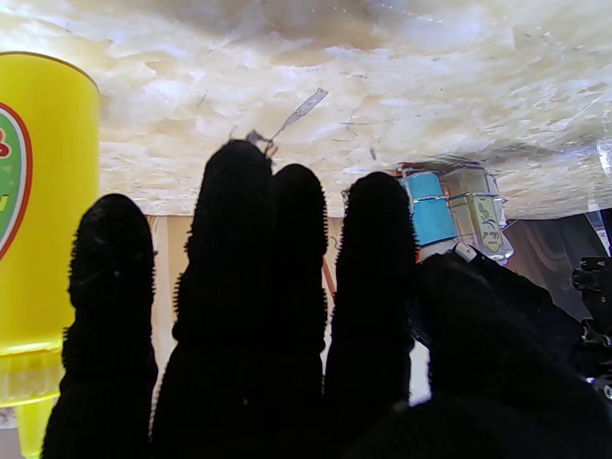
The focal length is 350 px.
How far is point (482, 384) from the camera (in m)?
0.07
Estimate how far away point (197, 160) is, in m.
0.27
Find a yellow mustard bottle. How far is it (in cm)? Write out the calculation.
Pixel: (29, 217)
Opposite edges: (15, 414), (43, 56)
Apparent size = sqrt((43 - 15)^2 + (414 - 56)^2) = 359 px
Physical size ≈ 14.0 cm
Depth = focal length * physical size / apparent size = 350 * 14.0 / 359 = 13.6 cm
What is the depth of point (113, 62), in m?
0.15
